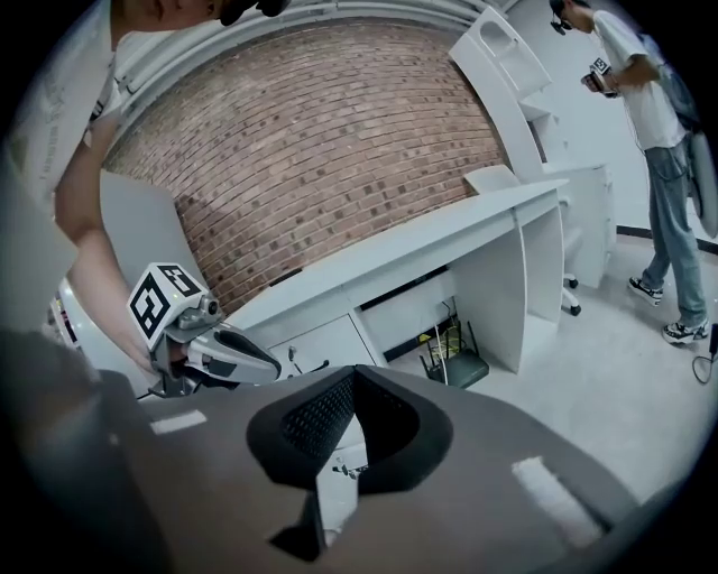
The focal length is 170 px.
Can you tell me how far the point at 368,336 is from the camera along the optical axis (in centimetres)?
37.4

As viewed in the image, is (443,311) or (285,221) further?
(443,311)

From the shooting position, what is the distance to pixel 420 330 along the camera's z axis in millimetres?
962

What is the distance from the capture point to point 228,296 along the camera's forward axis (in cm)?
80.4

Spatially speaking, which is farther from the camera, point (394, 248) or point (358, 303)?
point (358, 303)

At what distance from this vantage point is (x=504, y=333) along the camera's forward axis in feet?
1.854

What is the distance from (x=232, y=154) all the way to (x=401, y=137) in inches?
35.36

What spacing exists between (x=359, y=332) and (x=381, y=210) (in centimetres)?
68.5

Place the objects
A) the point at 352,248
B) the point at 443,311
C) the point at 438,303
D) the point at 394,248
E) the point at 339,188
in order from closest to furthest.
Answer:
the point at 394,248 → the point at 352,248 → the point at 339,188 → the point at 438,303 → the point at 443,311

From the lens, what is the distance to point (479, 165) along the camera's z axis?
83.1 centimetres

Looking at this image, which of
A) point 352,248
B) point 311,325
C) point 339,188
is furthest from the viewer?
point 339,188

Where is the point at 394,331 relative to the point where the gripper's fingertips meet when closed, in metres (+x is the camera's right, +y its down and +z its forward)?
(0.208, 0.201, 0.832)

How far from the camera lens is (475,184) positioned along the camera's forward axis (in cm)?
78.7

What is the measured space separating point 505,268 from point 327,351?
23.58 inches

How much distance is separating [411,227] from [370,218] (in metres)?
0.336

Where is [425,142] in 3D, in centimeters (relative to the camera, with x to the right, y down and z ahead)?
(37.9, -81.9, 75.8)

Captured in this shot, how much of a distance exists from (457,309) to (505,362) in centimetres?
37.3

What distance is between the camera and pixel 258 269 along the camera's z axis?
800mm

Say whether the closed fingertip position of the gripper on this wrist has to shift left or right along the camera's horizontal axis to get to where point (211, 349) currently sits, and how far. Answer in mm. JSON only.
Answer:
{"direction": "left", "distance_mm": 148}

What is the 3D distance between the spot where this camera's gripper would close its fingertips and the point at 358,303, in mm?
248

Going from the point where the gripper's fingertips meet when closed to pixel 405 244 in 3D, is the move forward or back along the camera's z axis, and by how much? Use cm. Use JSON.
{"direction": "forward", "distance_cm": 19.4}

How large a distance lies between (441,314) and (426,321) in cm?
9.9

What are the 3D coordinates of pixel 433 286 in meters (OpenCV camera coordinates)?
(0.374, -0.002, 0.812)

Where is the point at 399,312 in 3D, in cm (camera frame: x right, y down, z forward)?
(20.4, 12.7, 82.6)

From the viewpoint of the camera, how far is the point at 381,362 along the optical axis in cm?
41.1

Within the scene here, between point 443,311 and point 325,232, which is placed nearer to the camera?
point 325,232

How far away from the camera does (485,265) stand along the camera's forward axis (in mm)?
545
